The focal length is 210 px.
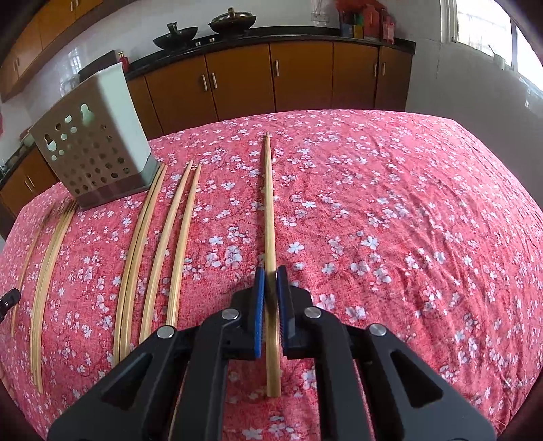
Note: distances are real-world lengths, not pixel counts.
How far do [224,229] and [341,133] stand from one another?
0.207 m

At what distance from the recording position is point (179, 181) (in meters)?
0.212

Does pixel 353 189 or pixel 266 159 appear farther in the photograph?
pixel 266 159

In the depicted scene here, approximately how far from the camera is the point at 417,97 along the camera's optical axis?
118.5 cm

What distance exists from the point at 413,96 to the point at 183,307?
79.02 inches

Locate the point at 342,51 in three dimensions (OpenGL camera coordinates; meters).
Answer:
(0.479, 1.127, -0.994)

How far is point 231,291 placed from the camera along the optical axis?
129 mm

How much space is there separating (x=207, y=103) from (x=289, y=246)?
51.54 inches

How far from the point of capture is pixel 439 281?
0.114 m

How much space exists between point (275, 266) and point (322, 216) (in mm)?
58

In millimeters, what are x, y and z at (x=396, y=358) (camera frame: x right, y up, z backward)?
(39, -43, -45)

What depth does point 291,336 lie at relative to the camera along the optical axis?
62mm

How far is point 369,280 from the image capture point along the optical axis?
12.4 cm

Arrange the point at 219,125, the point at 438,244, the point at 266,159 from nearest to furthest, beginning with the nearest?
1. the point at 438,244
2. the point at 266,159
3. the point at 219,125

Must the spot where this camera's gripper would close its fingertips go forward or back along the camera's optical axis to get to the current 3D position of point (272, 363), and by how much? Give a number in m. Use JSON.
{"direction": "back", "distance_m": 0.033}

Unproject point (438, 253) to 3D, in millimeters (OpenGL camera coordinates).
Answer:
(136, -27, -129)

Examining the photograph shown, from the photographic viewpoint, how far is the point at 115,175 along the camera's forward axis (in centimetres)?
18.7

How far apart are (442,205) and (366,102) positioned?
1.579 meters

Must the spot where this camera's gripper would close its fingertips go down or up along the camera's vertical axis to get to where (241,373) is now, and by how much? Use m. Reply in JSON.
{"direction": "down", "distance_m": 0.050}

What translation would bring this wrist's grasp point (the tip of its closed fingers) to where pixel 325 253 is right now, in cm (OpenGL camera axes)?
(3.7, 1.3, -1.3)

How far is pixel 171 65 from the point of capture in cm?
87.3

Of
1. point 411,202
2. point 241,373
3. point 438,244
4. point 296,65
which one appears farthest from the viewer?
point 296,65

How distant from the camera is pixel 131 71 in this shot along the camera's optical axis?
1109mm

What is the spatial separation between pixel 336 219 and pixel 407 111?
1931mm

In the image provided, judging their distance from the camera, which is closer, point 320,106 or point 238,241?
point 238,241

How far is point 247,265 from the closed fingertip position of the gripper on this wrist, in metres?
0.022

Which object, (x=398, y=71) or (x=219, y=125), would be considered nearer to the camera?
(x=219, y=125)
